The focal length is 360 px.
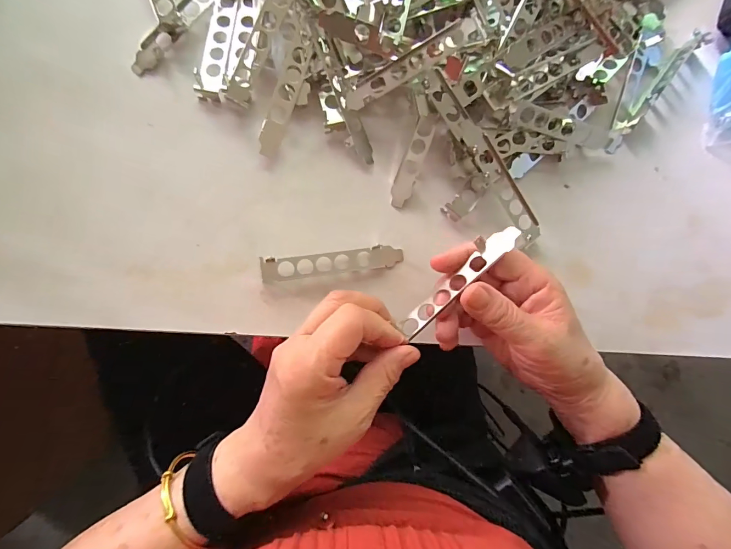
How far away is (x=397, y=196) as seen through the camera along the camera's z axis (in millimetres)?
313

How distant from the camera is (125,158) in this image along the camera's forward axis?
0.949 feet

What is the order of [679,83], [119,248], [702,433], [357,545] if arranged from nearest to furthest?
[357,545], [119,248], [679,83], [702,433]

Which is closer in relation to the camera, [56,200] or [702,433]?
[56,200]

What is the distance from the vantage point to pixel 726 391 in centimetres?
110.4

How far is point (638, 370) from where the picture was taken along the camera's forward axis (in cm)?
103.9

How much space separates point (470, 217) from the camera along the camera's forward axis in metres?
0.319

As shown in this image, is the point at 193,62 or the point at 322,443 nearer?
the point at 322,443

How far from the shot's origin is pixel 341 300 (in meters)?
0.238

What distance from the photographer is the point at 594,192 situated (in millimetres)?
340

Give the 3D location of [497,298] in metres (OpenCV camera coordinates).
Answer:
(0.088, 0.016, 0.239)

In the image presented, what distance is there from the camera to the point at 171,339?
639 mm

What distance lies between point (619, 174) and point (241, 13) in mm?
371

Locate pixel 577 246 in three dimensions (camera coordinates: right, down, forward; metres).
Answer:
(0.198, -0.026, 0.336)

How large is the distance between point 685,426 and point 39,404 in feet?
5.096

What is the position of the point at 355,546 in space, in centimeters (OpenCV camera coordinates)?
(-0.6, 15.5, 20.4)

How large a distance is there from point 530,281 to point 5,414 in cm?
74.6

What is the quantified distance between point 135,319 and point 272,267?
11.4cm

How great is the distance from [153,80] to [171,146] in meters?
0.057

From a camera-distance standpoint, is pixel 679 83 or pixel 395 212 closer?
pixel 395 212

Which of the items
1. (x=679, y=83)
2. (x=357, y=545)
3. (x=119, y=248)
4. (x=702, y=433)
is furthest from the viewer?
(x=702, y=433)

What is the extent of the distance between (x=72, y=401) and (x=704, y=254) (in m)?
0.918

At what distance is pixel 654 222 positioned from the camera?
13.57 inches
